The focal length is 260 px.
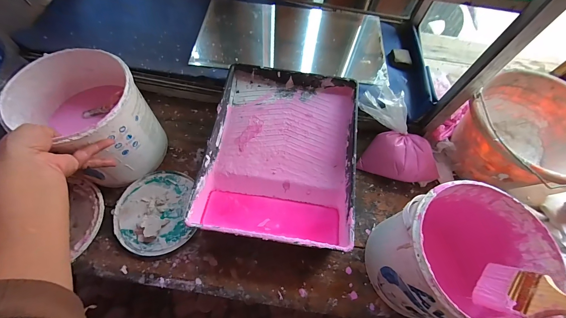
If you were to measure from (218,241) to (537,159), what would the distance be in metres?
0.657

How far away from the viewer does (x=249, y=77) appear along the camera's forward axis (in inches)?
22.37

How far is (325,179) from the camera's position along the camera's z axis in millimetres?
499

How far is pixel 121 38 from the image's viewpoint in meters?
0.643

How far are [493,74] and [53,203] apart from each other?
0.631 meters

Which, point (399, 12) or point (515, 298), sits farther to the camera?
point (399, 12)

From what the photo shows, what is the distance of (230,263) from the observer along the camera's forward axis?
1.510ft

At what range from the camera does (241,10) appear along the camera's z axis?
2.294 feet

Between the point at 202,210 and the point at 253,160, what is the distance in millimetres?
134

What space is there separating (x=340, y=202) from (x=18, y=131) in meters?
0.478

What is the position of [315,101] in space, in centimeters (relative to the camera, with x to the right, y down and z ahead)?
(7.2, -12.5, 55.5)

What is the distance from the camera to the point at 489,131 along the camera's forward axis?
1.396ft

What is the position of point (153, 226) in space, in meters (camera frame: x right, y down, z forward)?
(-0.233, 0.122, 0.460)

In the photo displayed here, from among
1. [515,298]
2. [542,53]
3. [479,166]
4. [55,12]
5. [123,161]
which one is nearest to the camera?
[515,298]

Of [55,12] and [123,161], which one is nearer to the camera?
[123,161]

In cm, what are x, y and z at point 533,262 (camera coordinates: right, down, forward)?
(33.5, 13.8, 34.1)

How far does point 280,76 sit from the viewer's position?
55.6cm

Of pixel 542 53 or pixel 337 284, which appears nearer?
pixel 337 284

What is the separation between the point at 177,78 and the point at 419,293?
595 mm

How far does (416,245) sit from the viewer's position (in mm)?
311

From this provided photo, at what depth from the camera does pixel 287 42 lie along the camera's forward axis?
3.193ft

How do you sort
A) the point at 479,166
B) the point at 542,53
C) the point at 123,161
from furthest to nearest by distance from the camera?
the point at 542,53, the point at 479,166, the point at 123,161

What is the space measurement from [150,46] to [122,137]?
335 millimetres
